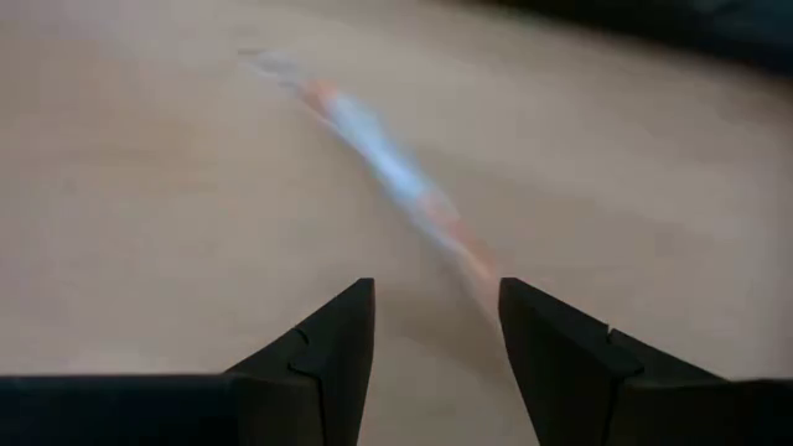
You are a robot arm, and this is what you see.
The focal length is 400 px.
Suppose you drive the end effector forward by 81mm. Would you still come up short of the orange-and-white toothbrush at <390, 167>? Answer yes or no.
No.
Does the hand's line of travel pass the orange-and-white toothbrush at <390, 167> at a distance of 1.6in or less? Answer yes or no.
Yes.
